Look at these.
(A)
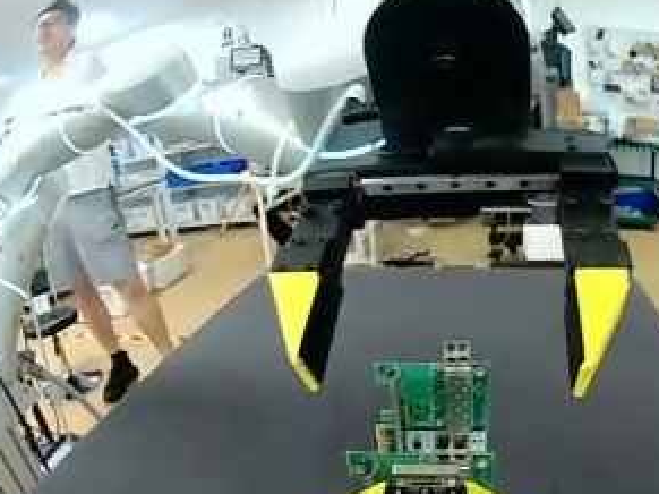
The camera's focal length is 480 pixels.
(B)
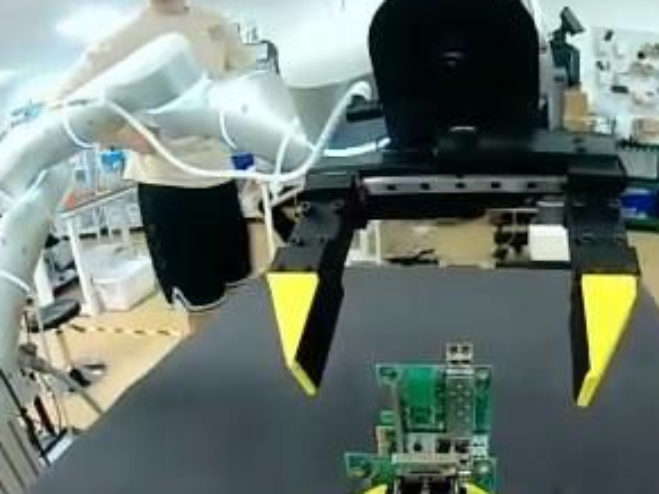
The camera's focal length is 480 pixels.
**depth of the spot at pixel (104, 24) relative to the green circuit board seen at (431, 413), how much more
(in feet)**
14

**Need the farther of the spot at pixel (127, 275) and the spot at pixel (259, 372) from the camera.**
spot at pixel (127, 275)

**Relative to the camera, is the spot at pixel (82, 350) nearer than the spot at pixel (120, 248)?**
Yes.

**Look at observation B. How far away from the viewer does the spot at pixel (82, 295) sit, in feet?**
11

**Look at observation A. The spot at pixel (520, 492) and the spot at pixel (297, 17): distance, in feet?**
15

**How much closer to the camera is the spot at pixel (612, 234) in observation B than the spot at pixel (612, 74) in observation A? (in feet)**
11

